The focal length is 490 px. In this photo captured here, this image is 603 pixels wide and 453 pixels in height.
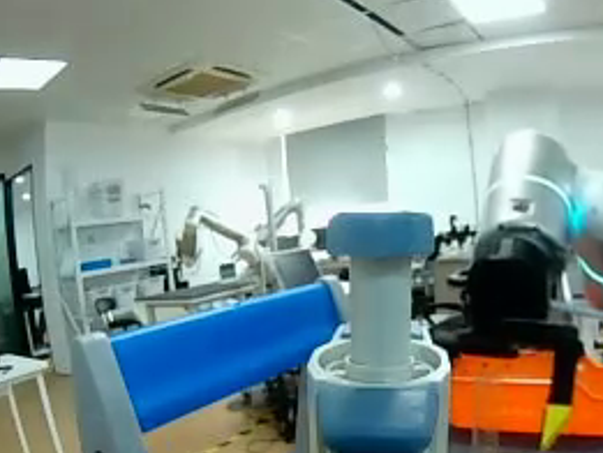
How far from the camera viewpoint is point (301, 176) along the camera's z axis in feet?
21.183

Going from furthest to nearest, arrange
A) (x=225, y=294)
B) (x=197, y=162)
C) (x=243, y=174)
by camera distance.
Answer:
(x=243, y=174), (x=197, y=162), (x=225, y=294)

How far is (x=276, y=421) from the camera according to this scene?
2.739m

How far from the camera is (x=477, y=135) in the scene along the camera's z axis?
5326mm

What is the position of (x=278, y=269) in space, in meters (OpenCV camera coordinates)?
(-0.120, 0.221, 2.551)

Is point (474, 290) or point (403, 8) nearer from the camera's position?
point (474, 290)

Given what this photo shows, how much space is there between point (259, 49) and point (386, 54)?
1143mm

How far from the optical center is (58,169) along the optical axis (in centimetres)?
457.4

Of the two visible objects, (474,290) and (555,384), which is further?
(474,290)

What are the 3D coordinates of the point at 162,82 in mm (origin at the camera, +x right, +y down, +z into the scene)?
(-1291, -1349, 4274)

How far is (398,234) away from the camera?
0.081 m

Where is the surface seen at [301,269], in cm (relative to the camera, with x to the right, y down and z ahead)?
(0.0, 23.6, 271.2)

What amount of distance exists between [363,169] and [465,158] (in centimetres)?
124.3

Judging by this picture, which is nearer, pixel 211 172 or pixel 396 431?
pixel 396 431

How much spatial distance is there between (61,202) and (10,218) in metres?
1.317

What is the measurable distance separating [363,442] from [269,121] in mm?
5997

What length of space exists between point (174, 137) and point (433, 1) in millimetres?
3662

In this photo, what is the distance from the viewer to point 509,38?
3.611 meters

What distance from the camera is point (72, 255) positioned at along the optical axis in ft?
14.892

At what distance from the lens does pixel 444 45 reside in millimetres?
3937

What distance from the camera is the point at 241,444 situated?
245.0 centimetres

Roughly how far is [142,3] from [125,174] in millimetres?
2727

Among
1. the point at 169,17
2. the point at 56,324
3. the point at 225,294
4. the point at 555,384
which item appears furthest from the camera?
the point at 56,324
